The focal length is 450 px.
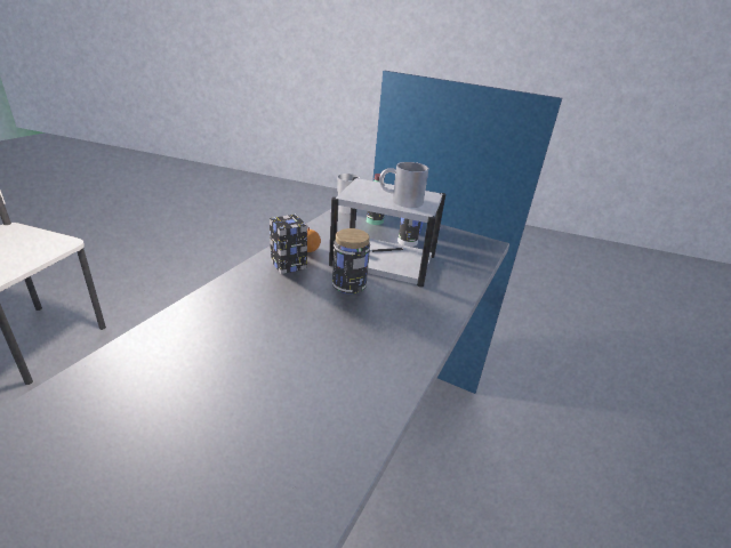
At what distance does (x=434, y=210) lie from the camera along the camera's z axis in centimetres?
105.0

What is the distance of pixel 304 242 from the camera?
109.2cm

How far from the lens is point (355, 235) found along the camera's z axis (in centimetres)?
101.2

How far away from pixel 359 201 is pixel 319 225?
1.058 ft

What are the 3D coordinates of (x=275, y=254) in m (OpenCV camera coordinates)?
(-0.222, -0.049, 1.104)

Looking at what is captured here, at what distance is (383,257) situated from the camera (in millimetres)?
1185

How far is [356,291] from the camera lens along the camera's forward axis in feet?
3.44

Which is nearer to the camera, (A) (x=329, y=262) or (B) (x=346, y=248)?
(B) (x=346, y=248)

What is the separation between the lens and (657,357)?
2.26 meters

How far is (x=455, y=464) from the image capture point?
1.64 metres

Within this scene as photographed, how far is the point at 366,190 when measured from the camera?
3.700 feet

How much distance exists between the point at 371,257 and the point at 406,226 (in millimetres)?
153

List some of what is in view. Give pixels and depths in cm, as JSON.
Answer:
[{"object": "mug", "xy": [408, 184], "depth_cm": 102.3}, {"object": "jar", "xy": [351, 260], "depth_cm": 99.9}, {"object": "box", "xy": [288, 243], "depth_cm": 107.1}]

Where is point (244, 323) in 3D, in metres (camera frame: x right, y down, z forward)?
(-0.251, 0.103, 0.930)

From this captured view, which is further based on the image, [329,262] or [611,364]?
[611,364]

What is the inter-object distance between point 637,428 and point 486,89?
1.50 meters

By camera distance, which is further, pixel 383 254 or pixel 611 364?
pixel 611 364

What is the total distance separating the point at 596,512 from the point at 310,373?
129.6 centimetres
